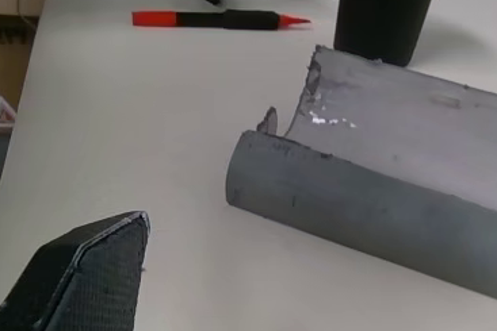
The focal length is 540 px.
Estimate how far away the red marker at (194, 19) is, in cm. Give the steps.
True size ≈ 14.4 cm
Edge pixels: (133, 19), (306, 19)
Size in the image = 306 − 133 = 173 px
Depth = focal length × true size ÷ size in the image = 540 × 14.4 ÷ 173 = 44.9 cm
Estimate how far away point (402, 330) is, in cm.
20.1
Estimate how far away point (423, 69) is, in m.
0.412
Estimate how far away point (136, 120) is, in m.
0.297
